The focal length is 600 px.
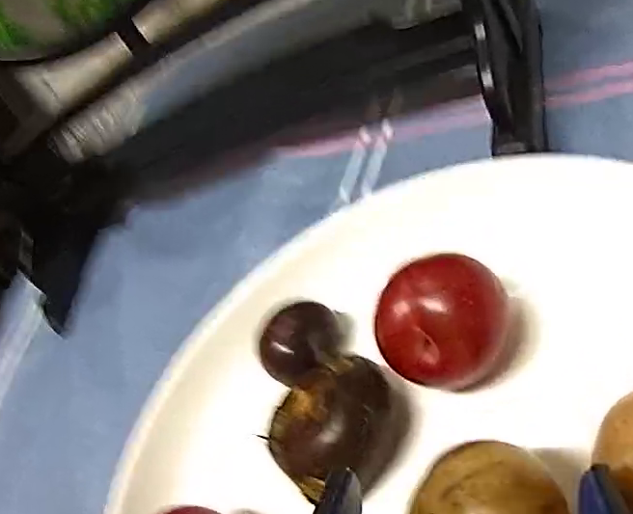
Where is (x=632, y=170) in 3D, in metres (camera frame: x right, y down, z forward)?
(0.091, -0.028, 0.156)

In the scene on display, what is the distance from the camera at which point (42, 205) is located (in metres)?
0.409

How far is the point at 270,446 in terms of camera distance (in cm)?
18.5

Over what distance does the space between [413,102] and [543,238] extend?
151 millimetres

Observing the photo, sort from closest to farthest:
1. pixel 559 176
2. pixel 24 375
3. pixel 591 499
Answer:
pixel 591 499
pixel 559 176
pixel 24 375

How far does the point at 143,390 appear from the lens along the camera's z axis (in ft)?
0.921

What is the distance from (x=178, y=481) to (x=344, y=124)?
0.669 feet

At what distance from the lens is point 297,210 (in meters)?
0.299

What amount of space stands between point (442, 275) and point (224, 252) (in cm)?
16.8

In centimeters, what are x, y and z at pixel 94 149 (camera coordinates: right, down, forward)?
(-15.6, -7.5, 38.6)

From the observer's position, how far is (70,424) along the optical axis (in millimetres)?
314

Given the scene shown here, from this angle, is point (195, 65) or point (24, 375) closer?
point (24, 375)

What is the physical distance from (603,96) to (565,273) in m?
0.095

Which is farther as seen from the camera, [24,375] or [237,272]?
[24,375]

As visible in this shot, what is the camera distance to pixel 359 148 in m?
0.306

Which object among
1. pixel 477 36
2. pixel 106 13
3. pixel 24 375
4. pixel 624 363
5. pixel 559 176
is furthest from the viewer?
pixel 24 375

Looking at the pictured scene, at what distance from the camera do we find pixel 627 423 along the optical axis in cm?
11.5

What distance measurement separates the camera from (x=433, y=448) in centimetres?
17.2

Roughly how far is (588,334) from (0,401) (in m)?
0.404

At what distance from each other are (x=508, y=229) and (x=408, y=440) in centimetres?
7.5

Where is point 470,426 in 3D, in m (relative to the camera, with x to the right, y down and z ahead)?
(0.045, 0.051, 0.169)

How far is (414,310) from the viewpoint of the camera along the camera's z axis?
0.164 meters

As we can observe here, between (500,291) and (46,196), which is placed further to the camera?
(46,196)
